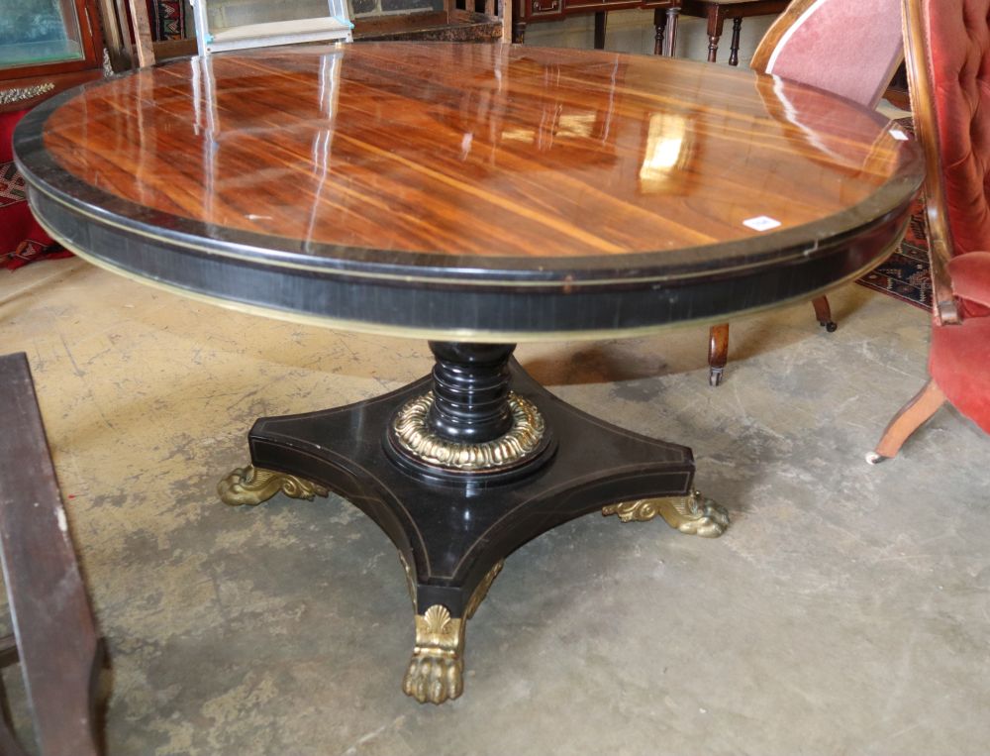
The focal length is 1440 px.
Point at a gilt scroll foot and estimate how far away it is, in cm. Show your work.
Position in the image: (676, 513)
Endpoints: (604, 507), (728, 519)
Size in the image = sqrt((728 - 604)^2 + (519 - 507)^2) = 125 px
Physical size: about 19.8 cm
Depth = focal length * physical size / size in the image = 1440 * 19.8 / 125 = 228.1 cm
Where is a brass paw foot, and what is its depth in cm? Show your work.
Position in the image: (441, 645)
Endpoints: (423, 702), (496, 562)
Size in the image = sqrt((496 - 423)^2 + (702 - 562)^2) = 158 px
Physical size: about 21.7 cm
Depth = focal length * physical size / size in the image = 1440 * 21.7 / 158 = 197.8 cm
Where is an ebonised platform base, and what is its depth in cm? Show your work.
Position in the image: (468, 482)
Endpoints: (219, 486), (722, 509)
Size in the image = sqrt((722 - 219)^2 + (509 - 486)^2) = 504 px
Physical size: about 77.6 cm
Depth = focal length * physical size / size in the image = 1440 * 77.6 / 504 = 221.7 cm
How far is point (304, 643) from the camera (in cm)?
205.6
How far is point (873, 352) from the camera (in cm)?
294.4
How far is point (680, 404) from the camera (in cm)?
269.8
